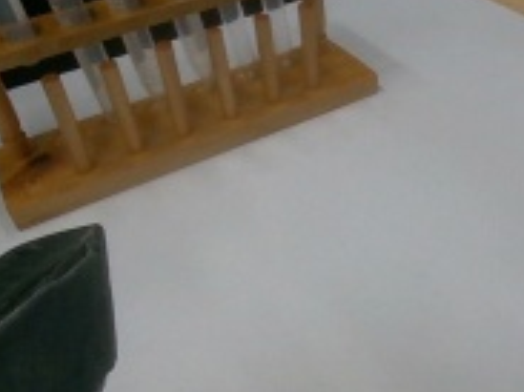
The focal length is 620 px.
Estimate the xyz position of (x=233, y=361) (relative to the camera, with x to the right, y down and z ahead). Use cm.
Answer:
(-1.2, 7.2, 27.3)

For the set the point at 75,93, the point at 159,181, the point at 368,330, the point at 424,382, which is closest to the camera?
the point at 424,382

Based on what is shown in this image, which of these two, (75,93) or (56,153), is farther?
(75,93)

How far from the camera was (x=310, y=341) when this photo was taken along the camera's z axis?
27.4 cm

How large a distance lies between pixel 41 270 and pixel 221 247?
0.831ft

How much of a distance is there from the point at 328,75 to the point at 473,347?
0.738ft

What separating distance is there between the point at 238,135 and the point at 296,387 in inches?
7.14

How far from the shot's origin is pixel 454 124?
383 mm

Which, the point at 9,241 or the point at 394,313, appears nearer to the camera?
the point at 394,313

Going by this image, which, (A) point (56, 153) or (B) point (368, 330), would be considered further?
(A) point (56, 153)

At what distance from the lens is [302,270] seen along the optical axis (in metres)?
0.308

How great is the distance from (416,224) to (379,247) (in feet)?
0.083

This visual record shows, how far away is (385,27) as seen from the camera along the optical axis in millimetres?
498

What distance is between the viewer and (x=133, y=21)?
14.16 inches

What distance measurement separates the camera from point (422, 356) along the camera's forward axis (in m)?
0.258

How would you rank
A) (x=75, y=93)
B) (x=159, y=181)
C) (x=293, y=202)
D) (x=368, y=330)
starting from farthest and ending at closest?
(x=75, y=93)
(x=159, y=181)
(x=293, y=202)
(x=368, y=330)

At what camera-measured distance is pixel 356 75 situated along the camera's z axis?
1.367ft

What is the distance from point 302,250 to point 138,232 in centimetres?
9.1

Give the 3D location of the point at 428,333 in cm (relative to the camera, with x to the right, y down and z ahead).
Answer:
(7.3, 6.1, 26.6)

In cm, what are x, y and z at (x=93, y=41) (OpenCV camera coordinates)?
(-8.9, -8.3, 35.5)

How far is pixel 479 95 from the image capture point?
0.405 m

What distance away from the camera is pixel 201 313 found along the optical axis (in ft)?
0.976

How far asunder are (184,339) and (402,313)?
0.099 m
